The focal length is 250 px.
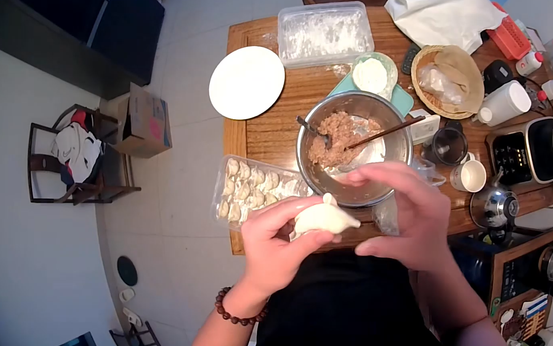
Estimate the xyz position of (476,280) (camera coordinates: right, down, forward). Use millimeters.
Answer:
(966, 574, 848)

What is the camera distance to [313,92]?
2.275 feet

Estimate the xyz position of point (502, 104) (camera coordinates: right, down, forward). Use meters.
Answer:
(0.611, -0.186, 0.444)

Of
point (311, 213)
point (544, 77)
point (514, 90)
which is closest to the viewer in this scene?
point (311, 213)

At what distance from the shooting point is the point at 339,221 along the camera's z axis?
204 mm

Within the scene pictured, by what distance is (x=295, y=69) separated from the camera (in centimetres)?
69.8

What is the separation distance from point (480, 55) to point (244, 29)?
86.2 cm

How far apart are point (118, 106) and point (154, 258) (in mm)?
1196

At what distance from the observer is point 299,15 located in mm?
681

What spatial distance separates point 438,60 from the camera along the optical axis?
579 mm

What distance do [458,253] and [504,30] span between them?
3.707 ft

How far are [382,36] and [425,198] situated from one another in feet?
2.215

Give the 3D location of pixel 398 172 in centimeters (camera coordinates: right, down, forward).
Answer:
(10.3, 0.0, 19.2)

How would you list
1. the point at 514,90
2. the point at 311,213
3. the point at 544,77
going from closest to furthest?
the point at 311,213
the point at 514,90
the point at 544,77

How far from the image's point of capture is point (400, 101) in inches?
24.43

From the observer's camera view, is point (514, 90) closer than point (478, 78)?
Yes

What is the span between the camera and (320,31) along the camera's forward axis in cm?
66.9

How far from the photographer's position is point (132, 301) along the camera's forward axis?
178.6 centimetres

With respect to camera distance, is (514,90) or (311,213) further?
(514,90)

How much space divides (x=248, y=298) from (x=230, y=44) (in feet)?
2.595

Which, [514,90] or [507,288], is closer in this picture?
[514,90]

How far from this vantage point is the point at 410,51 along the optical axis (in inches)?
24.19

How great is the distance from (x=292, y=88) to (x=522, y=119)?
751mm
